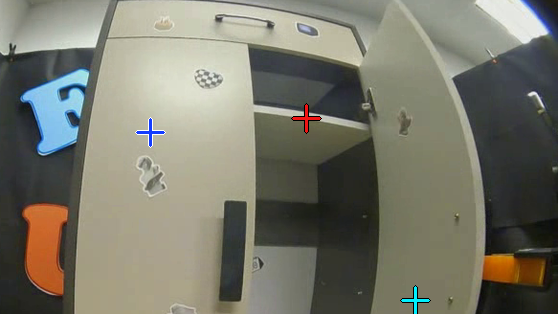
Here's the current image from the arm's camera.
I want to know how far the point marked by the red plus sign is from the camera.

Looks like 50.6 cm.

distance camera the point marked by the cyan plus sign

Its depth is about 38.0 cm.

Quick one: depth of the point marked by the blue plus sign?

About 40.5 cm from the camera.

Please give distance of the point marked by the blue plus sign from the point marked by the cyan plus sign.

About 47.3 cm.

